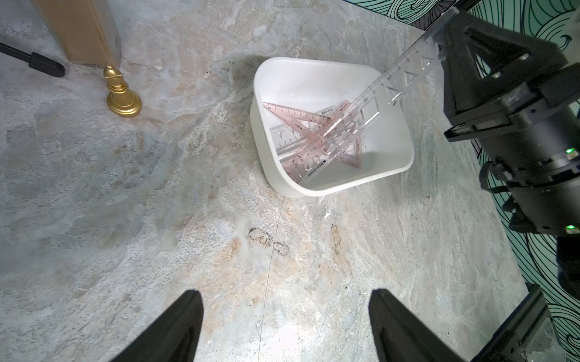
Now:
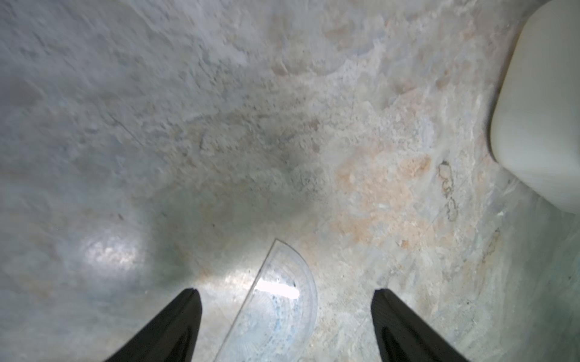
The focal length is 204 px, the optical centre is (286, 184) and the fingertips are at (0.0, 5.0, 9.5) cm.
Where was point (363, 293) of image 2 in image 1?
[242, 358]
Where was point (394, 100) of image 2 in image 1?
[182, 234]
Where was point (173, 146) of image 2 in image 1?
out of view
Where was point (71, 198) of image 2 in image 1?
out of view
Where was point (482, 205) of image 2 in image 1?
[306, 224]
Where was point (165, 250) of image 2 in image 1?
out of view
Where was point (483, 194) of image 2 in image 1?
[301, 218]
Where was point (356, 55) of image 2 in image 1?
[134, 237]
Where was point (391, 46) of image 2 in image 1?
[157, 211]
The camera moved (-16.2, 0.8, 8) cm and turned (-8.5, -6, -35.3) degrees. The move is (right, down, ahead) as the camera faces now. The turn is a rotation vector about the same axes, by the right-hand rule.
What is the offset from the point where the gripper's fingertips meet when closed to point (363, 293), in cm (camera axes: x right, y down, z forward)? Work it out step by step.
Match in image 1: (242, 358)
Lens distortion: small
Corrected for the turn = (242, 358) rotated by (8.5, 6, 35.3) degrees = (194, 265)
Parallax in x = 194 − 363 = -169 px
Pixels from centre = 194 − 286 = -92 px
Depth = (focal length × move right − pixels from centre × move ahead) ÷ parallax = (204 × (-16.2) − (-92) × 8) ÷ (-169) = (-3304.8 − (-736)) ÷ (-169) = -2568.8 ÷ (-169) = 15.2 cm
Right of the camera ≈ 5.8 cm
Down from the camera ≈ 7.7 cm
Offset = (right, down, depth) − fingertips = (5.8, 7.7, 15.2) − (0.0, 5.0, 9.5) = (5.8, 2.7, 5.7) cm
Would the fingertips close on that exact spot? no
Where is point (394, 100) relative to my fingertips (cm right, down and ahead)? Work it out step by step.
Match in image 1: (182, 234)
Lens distortion: small
Corrected for the turn = (182, 234) rotated by (8.5, 6, 35.3) degrees = (206, 144)
Parallax in x = 206 − 394 = -188 px
Pixels from centre = 206 − 286 = -80 px
Depth = (focal length × move right − pixels from centre × move ahead) ÷ parallax = (204 × (-16.2) − (-80) × 8) ÷ (-188) = (-3304.8 − (-640)) ÷ (-188) = -2664.8 ÷ (-188) = 14.2 cm
Right of the camera ≈ 7.7 cm
Down from the camera ≈ -5.4 cm
Offset = (right, down, depth) − fingertips = (7.7, -5.4, 14.2) − (0.0, 5.0, 9.5) = (7.7, -10.4, 4.7) cm
Would the fingertips close on that exact spot? no
